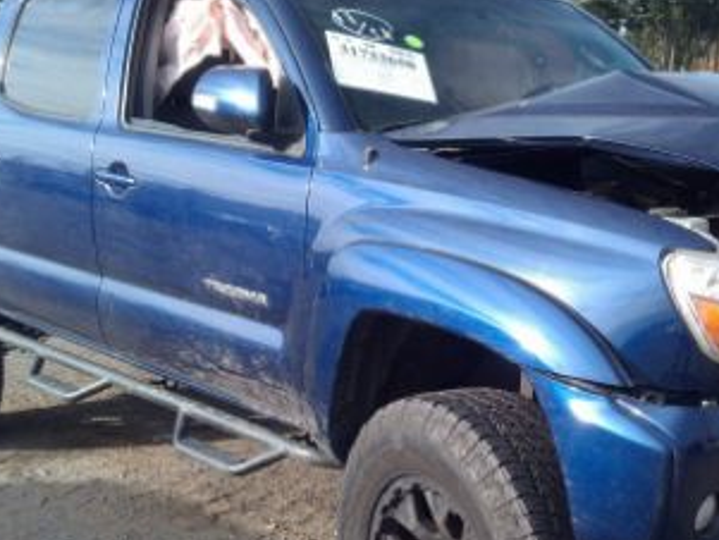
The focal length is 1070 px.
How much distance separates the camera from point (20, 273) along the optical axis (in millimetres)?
4211

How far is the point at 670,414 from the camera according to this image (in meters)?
2.07

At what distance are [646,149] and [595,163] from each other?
1.17 feet

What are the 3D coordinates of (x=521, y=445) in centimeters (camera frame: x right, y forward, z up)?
(35, 231, -38)

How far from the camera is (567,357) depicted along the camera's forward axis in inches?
84.9

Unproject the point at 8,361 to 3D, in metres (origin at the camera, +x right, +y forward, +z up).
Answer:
(-1.98, 6.40, -0.54)

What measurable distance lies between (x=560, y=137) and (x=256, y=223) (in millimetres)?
924

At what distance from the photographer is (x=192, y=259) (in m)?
3.30

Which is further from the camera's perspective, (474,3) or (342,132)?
(474,3)

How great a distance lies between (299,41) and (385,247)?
784 millimetres

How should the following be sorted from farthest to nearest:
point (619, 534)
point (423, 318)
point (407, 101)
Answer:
point (407, 101) > point (423, 318) > point (619, 534)

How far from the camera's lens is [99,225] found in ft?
12.2

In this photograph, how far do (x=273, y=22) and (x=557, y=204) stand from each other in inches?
47.1

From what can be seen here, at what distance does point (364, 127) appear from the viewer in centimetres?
296

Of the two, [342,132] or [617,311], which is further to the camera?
[342,132]

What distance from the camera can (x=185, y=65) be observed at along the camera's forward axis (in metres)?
3.69

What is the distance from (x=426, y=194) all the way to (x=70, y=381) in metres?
3.84

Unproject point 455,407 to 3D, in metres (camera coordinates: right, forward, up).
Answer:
(0.22, 2.46, -0.32)

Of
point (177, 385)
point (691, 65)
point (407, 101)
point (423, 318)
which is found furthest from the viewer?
point (691, 65)

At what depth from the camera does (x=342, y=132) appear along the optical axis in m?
2.91

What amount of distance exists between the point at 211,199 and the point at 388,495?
1075 mm

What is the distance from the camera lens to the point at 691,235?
2196 mm

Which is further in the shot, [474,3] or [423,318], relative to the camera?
[474,3]
